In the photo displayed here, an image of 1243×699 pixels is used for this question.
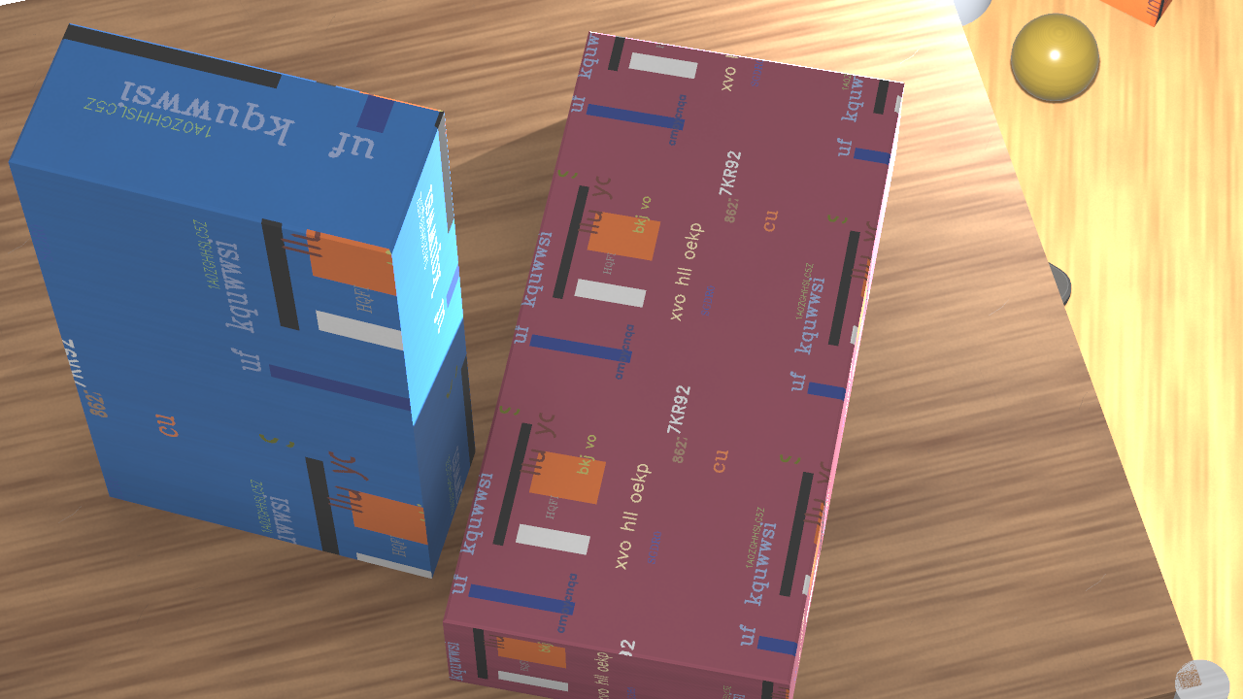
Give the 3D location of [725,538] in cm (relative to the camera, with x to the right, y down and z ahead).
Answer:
(2.6, 4.7, 84.8)

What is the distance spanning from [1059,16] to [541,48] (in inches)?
23.99

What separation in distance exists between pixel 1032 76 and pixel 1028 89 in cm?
1.1

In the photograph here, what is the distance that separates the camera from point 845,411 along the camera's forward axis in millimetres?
891

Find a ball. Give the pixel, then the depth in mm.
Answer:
(1055, 56), 1520 mm

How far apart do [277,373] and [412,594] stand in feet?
0.329

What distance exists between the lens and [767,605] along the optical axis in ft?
2.751

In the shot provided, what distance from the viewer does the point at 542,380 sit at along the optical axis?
0.870 m

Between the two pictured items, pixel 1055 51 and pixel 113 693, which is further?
pixel 1055 51

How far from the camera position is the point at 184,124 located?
0.755 m

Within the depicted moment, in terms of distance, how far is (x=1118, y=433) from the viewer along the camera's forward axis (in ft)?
4.812

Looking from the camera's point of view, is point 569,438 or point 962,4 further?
point 962,4

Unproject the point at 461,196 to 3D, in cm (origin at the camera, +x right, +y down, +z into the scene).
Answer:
(-4.4, -4.3, 94.1)

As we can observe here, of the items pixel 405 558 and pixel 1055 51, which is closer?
pixel 405 558

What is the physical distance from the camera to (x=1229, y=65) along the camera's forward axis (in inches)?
61.44

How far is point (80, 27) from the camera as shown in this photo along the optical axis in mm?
768

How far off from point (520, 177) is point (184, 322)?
0.563ft

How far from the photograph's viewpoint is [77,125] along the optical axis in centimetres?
75.5
